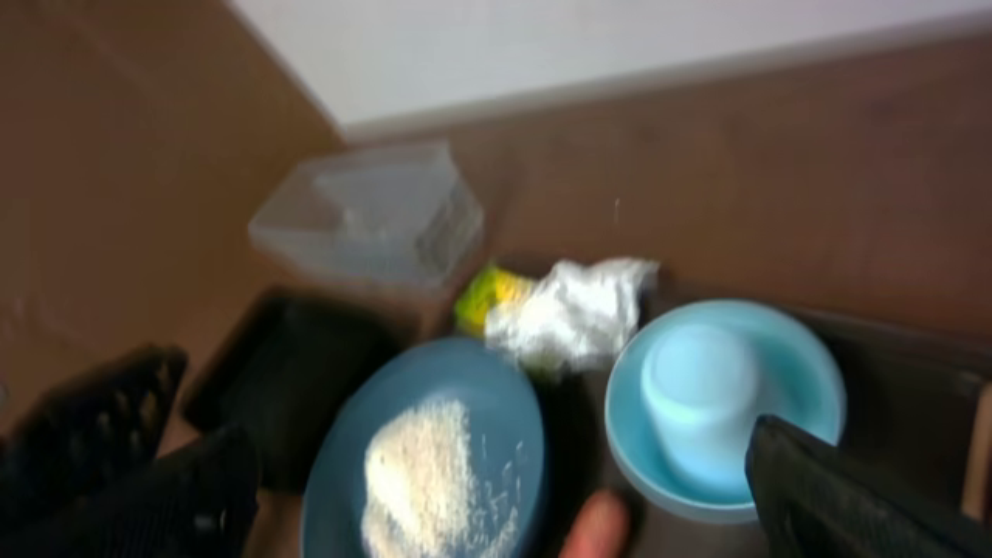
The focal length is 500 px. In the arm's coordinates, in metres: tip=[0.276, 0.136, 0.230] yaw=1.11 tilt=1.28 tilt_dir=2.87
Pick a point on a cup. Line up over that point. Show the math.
Cup: at (701, 374)
Going straight down, the gripper lands: below the image
Gap right in the image ≈ 0.027 m
Gap up in the image ≈ 0.096 m
Image right, in the arm's axes = (cos(yaw), sin(yaw)) = (cos(1.11), sin(1.11)) = (0.445, 0.896)
Image up, in the arm's axes = (-sin(yaw), cos(yaw)) = (-0.896, 0.445)
Move = gap right × image right + gap up × image up = 0.027 × (0.445, 0.896) + 0.096 × (-0.896, 0.445) = (-0.074, 0.067) m
New position = tip + move = (0.276, 0.136) + (-0.074, 0.067) = (0.202, 0.203) m
Length of the move = √((-0.074)² + 0.067²) = 0.100 m
Lined up to begin with (within 0.02 m)? 0.100 ≥ 0.02, so no
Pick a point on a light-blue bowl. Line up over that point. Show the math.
Light-blue bowl: at (797, 363)
Going straight down, the gripper lands: below the image
Gap right in the image ≈ 0.072 m
Gap up in the image ≈ 0.116 m
Image right, in the arm's axes = (cos(yaw), sin(yaw)) = (cos(1.11), sin(1.11)) = (0.445, 0.896)
Image up, in the arm's axes = (-sin(yaw), cos(yaw)) = (-0.896, 0.445)
Move = gap right × image right + gap up × image up = 0.072 × (0.445, 0.896) + 0.116 × (-0.896, 0.445) = (-0.072, 0.116) m
New position = tip + move = (0.276, 0.136) + (-0.072, 0.116) = (0.204, 0.252) m
Length of the move = √((-0.072)² + 0.116²) = 0.137 m
Lined up to begin with (within 0.02 m)? 0.137 ≥ 0.02, so no
